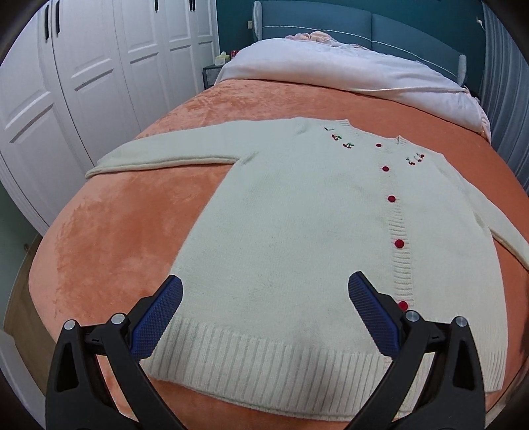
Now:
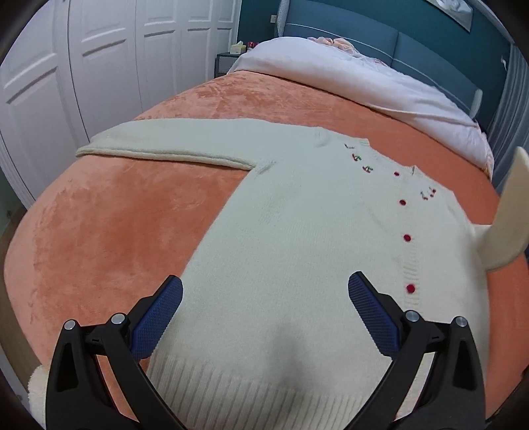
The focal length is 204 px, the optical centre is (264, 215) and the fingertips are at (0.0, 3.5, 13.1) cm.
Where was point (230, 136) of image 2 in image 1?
[217, 138]
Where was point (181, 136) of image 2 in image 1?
[174, 146]
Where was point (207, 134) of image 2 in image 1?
[196, 140]
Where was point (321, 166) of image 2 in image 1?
[300, 149]
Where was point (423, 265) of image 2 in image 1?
[412, 222]
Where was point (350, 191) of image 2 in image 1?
[329, 166]
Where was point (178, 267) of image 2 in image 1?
[179, 246]
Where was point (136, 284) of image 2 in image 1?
[145, 265]
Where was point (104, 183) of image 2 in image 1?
[114, 194]
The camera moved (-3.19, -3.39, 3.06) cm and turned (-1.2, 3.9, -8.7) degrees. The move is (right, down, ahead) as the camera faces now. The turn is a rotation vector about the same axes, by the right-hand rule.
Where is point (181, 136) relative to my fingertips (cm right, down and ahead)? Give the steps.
In image 1: (174, 146)
Lens distortion: noticeable, but triangulation still works here
Without the rotation = (174, 146) rotated by (1.2, -3.9, 8.7) degrees = (169, 124)
Parallax in x = 169 - 181 = -12 px
Pixels from centre = 169 - 264 = -95 px
Depth = (focal length · move right - pixels from centre · move ahead) / parallax = (204 · (-3.19) - (-95) · 3.06) / (-12) = (-650.76 - (-290.7)) / (-12) = -360.06 / (-12) = 30.0 cm
Right of the camera ≈ -13.8 cm
Down from the camera ≈ -13.1 cm
From the fingertips = (right, down, depth) - fingertips = (-13.8, -13.1, 30.0) - (0.0, 3.5, 13.1) = (-13.8, -16.6, 16.9) cm
Is that point where the fingertips would close? no
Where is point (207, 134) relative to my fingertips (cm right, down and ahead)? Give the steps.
In image 1: (196, 140)
Lens distortion: too large to triangulate
Depth by eye ≈ 30.6 cm
Right of the camera ≈ -9.3 cm
Down from the camera ≈ -13.2 cm
From the fingertips = (right, down, depth) - fingertips = (-9.3, -13.2, 30.6) - (0.0, 3.5, 13.1) = (-9.3, -16.7, 17.5) cm
Is that point where the fingertips would close? no
